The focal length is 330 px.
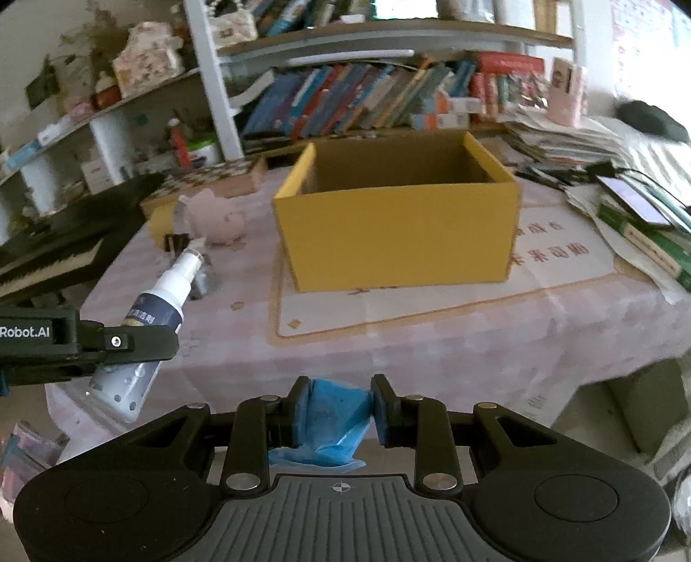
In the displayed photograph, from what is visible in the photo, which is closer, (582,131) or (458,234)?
(458,234)

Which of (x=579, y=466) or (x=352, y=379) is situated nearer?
(x=579, y=466)

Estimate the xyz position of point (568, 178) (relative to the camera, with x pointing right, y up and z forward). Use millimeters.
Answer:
(453, 217, 551)

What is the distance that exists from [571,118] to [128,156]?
125.7 cm

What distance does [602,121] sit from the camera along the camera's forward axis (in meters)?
0.879

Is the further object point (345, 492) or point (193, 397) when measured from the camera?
point (193, 397)

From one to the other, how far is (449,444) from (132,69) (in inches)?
36.37

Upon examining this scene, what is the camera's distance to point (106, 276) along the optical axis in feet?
1.659

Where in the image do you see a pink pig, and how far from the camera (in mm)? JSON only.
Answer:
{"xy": [216, 219], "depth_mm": 479}

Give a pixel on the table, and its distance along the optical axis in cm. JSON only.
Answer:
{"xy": [431, 338], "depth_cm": 30.4}

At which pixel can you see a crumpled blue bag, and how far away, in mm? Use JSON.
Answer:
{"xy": [330, 417], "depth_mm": 113}

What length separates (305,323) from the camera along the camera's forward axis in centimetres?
34.3

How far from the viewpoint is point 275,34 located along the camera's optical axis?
0.643m

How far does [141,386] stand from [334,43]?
92.0 cm

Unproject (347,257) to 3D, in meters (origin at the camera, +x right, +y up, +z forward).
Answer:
(0.002, 0.024, 0.341)

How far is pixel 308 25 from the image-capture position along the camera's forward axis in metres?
0.641

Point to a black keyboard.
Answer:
[50,244]

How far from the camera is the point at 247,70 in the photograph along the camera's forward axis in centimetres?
84.8

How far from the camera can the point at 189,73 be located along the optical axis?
0.669m

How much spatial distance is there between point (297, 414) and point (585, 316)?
348 millimetres

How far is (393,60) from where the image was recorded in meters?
0.715

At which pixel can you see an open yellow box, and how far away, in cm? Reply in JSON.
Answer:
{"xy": [400, 226], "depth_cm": 31.5}
